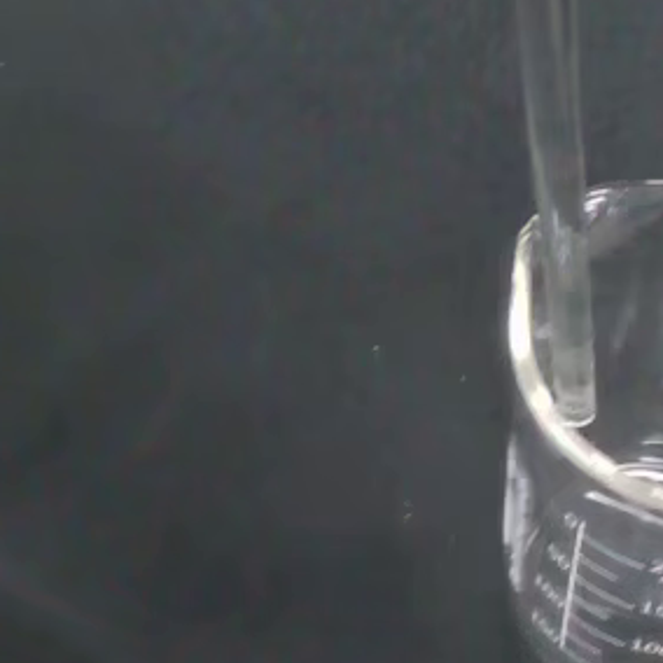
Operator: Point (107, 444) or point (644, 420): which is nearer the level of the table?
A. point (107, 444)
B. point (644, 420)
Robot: A. point (107, 444)
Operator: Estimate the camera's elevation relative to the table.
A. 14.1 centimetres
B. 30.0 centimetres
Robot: B. 30.0 centimetres
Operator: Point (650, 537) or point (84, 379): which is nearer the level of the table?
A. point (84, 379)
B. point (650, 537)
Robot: A. point (84, 379)
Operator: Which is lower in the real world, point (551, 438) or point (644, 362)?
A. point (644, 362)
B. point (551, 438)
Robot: A. point (644, 362)
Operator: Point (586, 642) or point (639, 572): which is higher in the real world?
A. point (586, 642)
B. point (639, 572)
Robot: B. point (639, 572)
